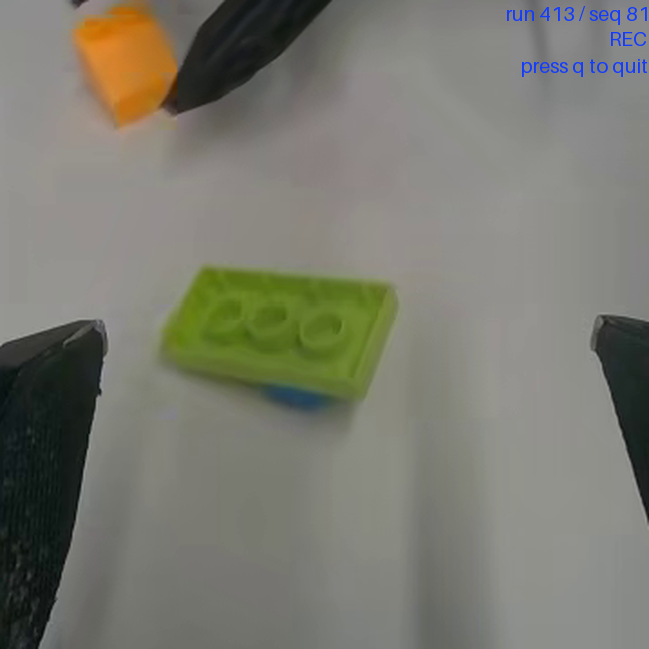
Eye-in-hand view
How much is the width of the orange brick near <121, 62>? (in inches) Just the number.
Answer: 1.3
